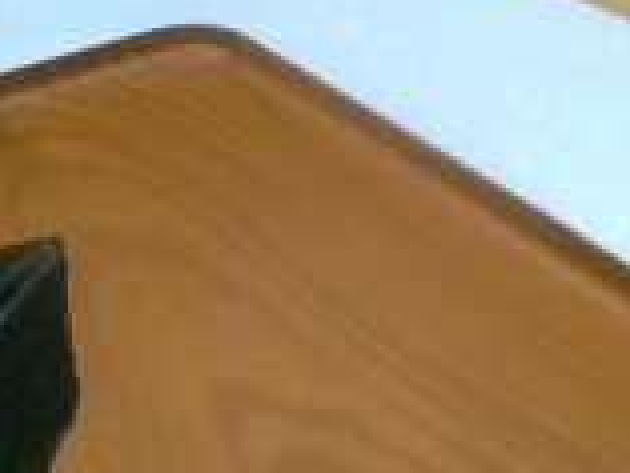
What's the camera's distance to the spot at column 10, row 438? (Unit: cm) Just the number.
8

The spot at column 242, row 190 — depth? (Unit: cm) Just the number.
36

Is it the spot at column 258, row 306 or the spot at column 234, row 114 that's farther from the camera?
spot at column 234, row 114

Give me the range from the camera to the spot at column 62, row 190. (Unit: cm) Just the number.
36

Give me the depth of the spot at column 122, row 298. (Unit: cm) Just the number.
31

